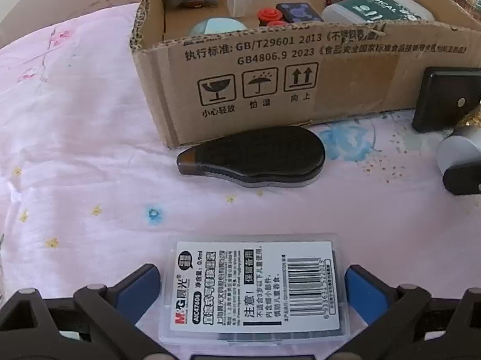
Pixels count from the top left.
Between the black teardrop-shaped case and the white barcode label, what's closest to the camera?
The white barcode label

Tell me the actual length of the white barcode label.
3.0 inches

Give me the range from the camera to the cardboard box.
7.0 inches

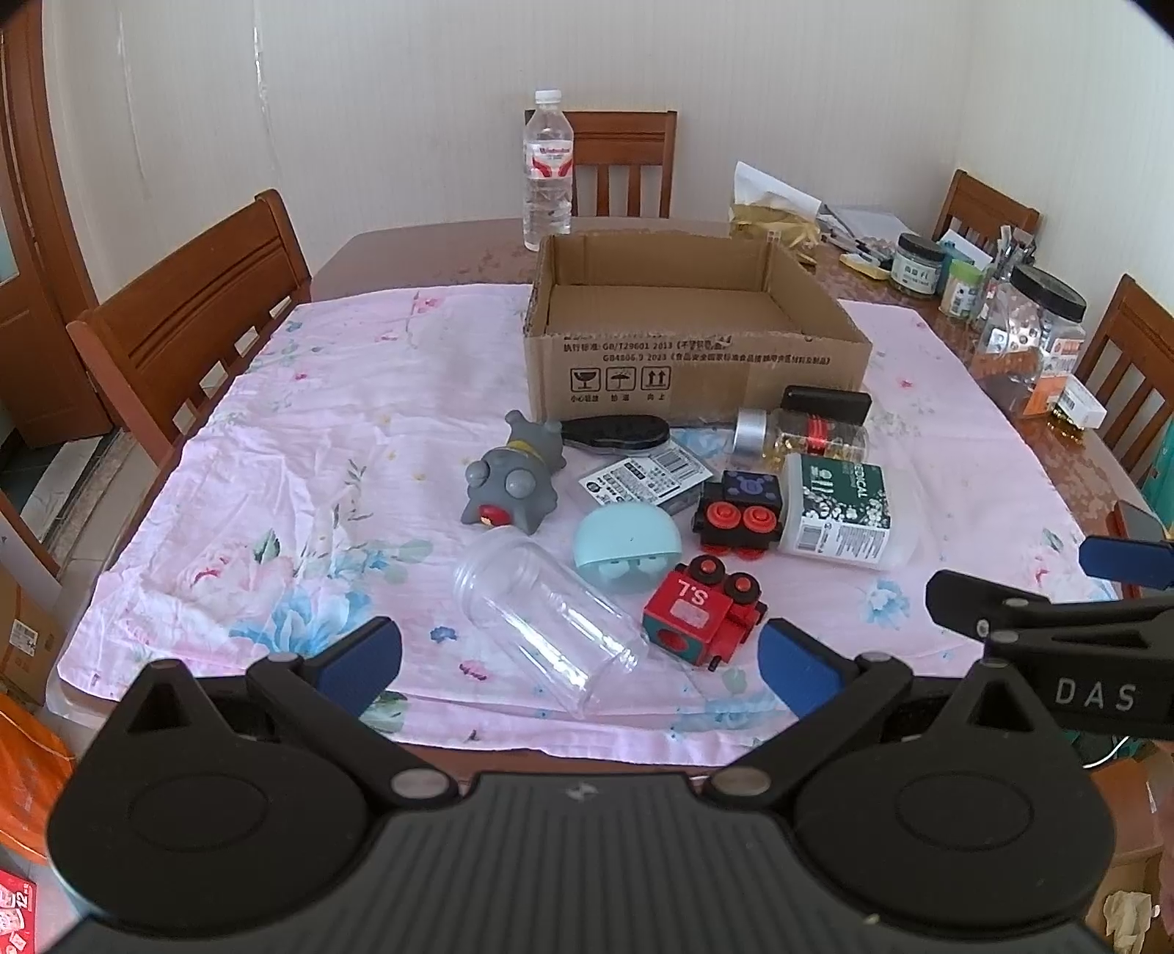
Between the worktop and the grey figurine, what's closest to the camera?
The grey figurine

Give me the range from the camera to the open cardboard box.
14.1 inches

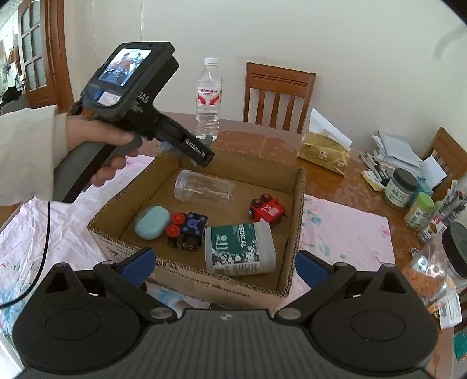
Between the green-and-white labelled rectangular container and the small red toy car, what's closest to the camera?
The green-and-white labelled rectangular container

Give me the range from the camera to the pale teal oval case.
11.9 inches

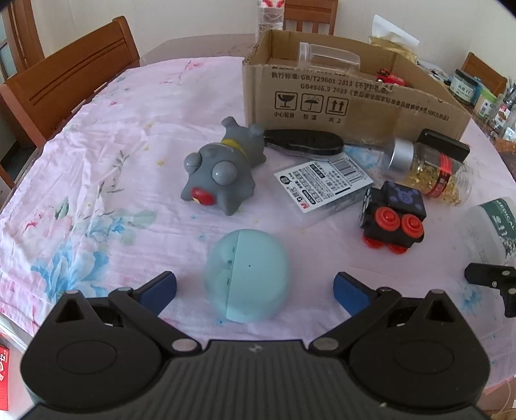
Between the pink floral tablecloth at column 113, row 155 and the pale-blue egg-shaped plastic capsule, what's closest to the camera?
The pale-blue egg-shaped plastic capsule

